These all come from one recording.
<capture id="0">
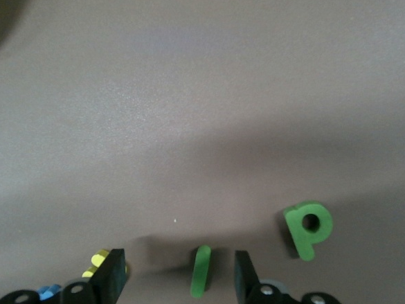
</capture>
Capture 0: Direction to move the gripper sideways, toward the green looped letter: right.
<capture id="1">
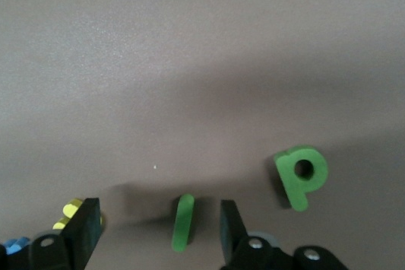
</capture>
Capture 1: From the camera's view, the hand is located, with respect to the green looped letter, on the left.
